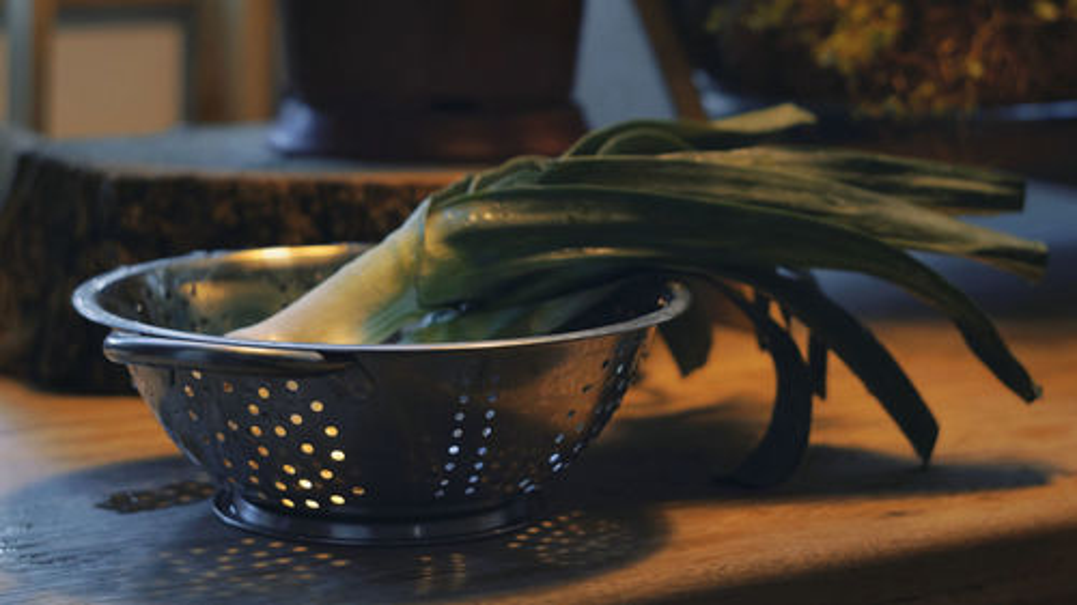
the leek @ (683, 229) depth value = 946 millimetres
the perforated metal bowl depth value = 867 millimetres
pixel (479, 283) depth value = 952 millimetres
the colander foot depth value = 924 millimetres
the colander rim depth value = 871 millimetres
pixel (244, 414) depth value = 879 millimetres
sensor-to-pixel (832, 438) distance = 1103 millimetres
depth reading for pixel (384, 511) = 916 millimetres
